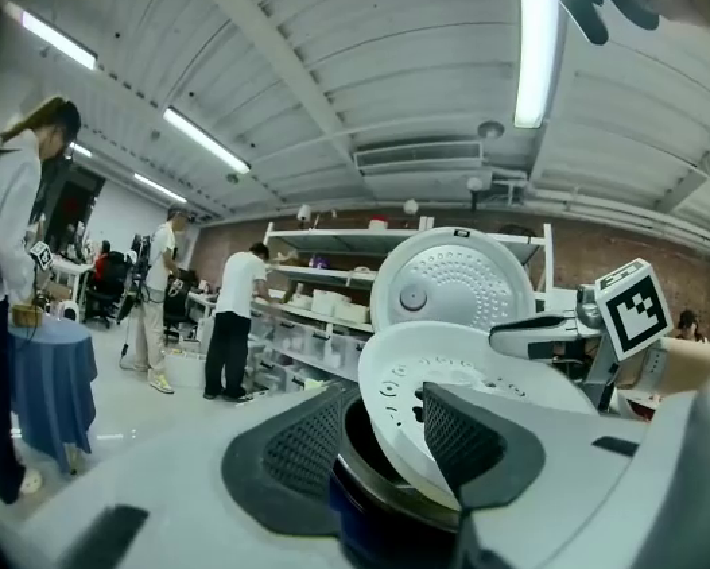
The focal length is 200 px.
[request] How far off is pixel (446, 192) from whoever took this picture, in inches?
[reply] Depth: 76.4 in.
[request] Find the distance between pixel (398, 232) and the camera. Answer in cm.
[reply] Maybe 167.0 cm.
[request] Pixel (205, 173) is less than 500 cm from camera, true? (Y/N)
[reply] Y.
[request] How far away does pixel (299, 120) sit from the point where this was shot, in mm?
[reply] The camera is 1782 mm from pixel (299, 120).
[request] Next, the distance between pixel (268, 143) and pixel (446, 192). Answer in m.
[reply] ~2.207 m
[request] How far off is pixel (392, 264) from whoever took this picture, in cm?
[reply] Roughly 32.8 cm from the viewpoint.
